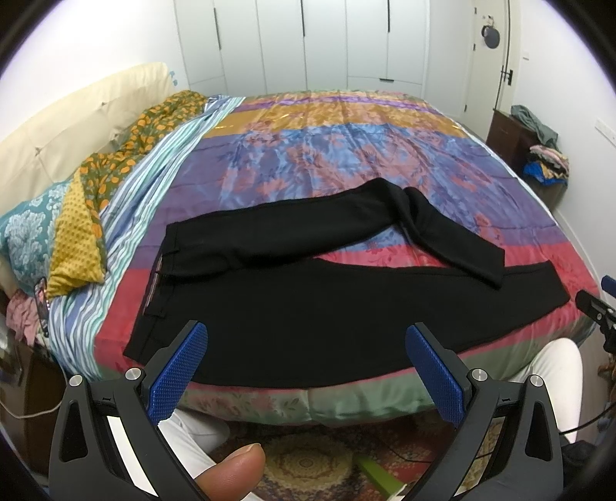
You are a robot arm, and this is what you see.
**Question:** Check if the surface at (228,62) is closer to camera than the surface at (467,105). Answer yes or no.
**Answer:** Yes

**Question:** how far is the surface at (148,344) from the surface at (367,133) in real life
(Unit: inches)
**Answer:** 36.8 in

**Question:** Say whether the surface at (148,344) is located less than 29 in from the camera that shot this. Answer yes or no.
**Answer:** Yes

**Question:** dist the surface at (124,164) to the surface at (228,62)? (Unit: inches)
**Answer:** 70.8 in

